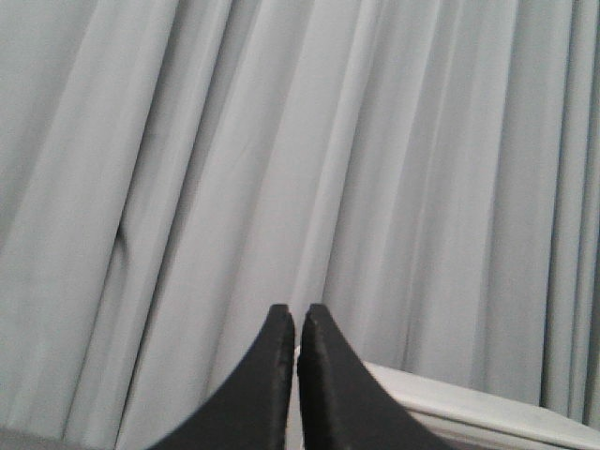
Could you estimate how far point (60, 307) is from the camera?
676 millimetres
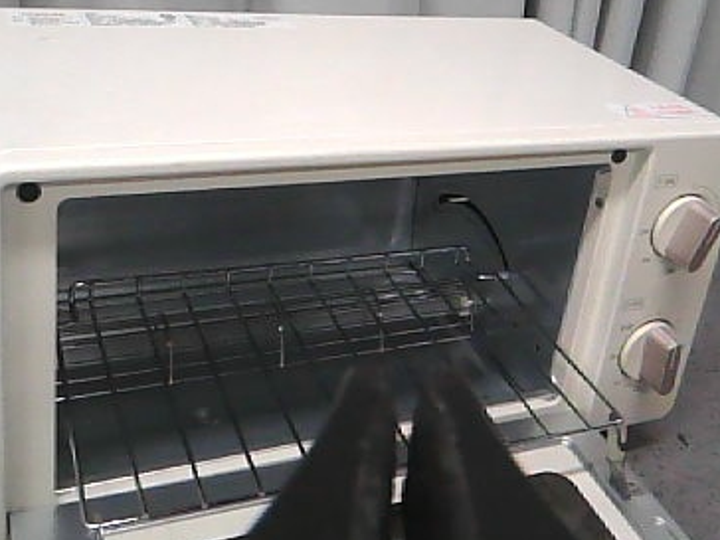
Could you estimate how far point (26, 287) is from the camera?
375 millimetres
